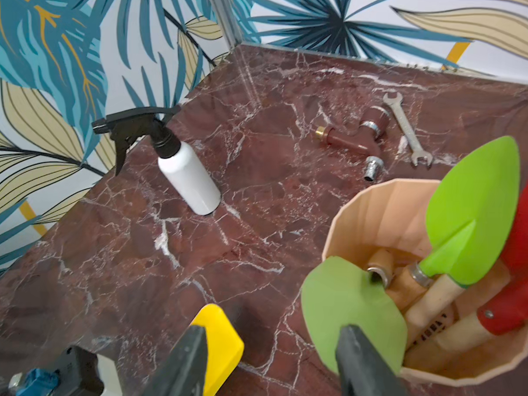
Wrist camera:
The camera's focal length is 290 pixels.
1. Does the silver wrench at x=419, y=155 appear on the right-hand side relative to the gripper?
Yes
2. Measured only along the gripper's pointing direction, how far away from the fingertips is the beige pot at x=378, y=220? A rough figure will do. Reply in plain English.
Estimated 0.18 metres.
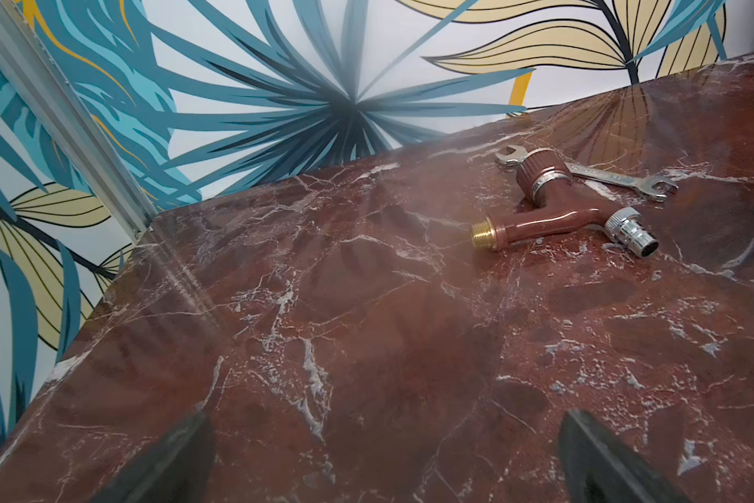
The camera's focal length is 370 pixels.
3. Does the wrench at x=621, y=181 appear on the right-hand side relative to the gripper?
Yes
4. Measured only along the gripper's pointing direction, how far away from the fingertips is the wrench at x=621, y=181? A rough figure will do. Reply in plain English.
Estimated 0.22 metres.
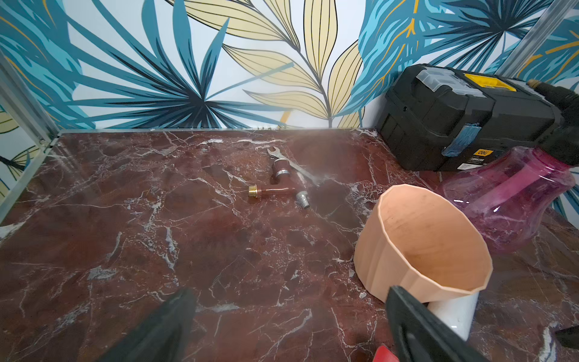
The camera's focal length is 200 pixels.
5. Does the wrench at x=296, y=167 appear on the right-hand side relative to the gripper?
Yes
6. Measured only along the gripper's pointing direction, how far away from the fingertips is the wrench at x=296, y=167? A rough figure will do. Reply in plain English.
Estimated 0.35 metres.
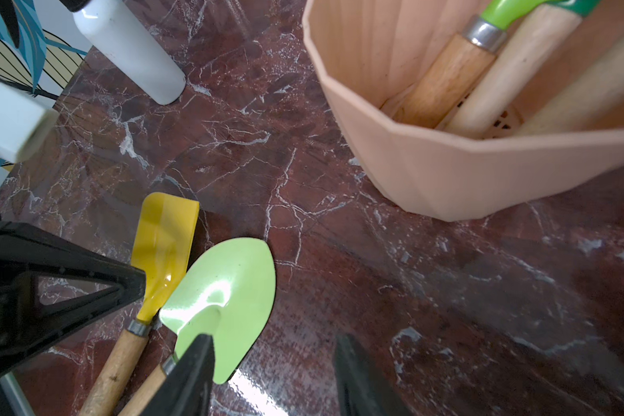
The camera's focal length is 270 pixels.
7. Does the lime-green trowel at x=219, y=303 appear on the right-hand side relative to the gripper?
No
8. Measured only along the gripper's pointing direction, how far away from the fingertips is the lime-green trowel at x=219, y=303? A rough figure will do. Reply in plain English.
Estimated 0.09 metres.
